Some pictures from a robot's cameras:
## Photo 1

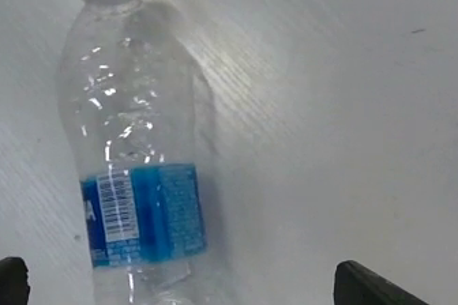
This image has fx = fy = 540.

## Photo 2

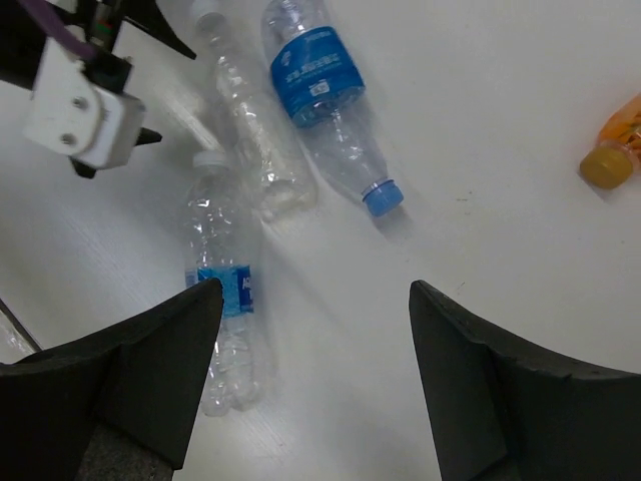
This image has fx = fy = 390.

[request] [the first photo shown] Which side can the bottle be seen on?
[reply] left
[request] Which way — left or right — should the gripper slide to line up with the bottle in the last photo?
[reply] left
